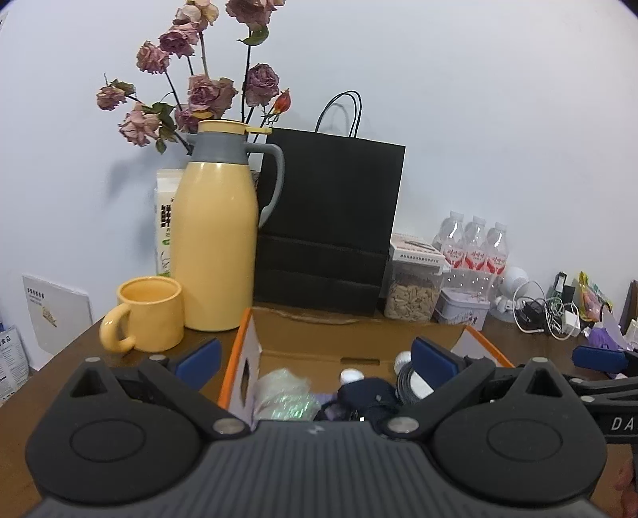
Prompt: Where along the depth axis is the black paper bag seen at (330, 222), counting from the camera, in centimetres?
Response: 54

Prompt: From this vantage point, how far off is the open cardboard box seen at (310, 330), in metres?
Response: 0.40

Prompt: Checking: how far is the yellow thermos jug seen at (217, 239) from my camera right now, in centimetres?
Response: 40

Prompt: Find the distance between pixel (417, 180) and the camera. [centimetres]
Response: 61

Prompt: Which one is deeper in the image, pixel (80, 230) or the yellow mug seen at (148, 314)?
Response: pixel (80, 230)

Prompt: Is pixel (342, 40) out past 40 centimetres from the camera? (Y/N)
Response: Y

